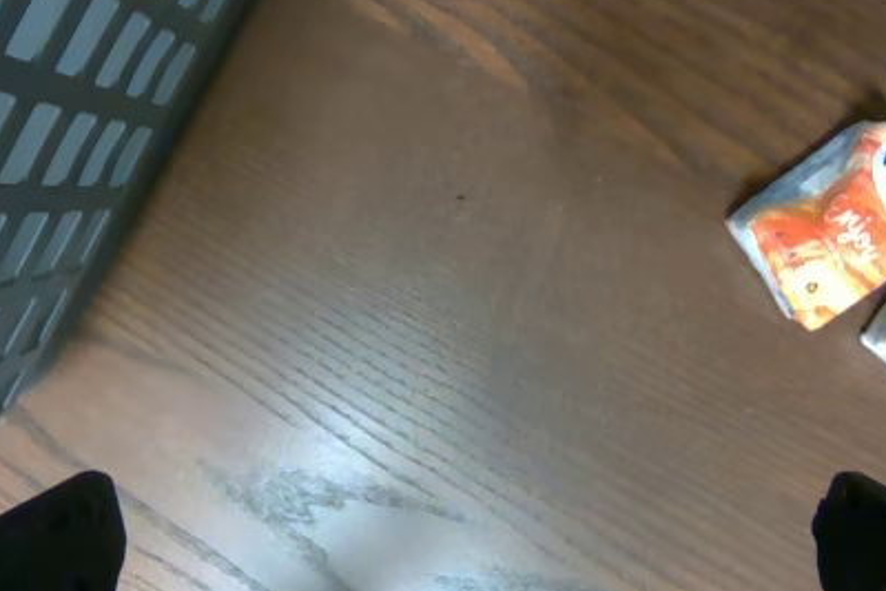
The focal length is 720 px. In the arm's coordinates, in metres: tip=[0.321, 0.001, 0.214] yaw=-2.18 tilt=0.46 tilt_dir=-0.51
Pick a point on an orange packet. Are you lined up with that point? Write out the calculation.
Orange packet: at (851, 215)
Spot straight below the gripper: (481, 339)
Gap right in the image ≈ 0.140 m
Gap up in the image ≈ 0.054 m
Image right, in the arm's axes = (cos(yaw), sin(yaw)) = (cos(-2.18), sin(-2.18)) = (-0.572, -0.820)
Image up, in the arm's axes = (-sin(yaw), cos(yaw)) = (0.820, -0.572)
Move = gap right × image right + gap up × image up = 0.140 × (-0.572, -0.820) + 0.054 × (0.820, -0.572) = (-0.036, -0.146) m
Goal = tip + move = (0.321, 0.001) + (-0.036, -0.146) = (0.285, -0.145) m
Length of the move = √((-0.036)² + (-0.146)²) = 0.150 m
Lined up (within 0.02 m)? 0.150 ≥ 0.02, so no
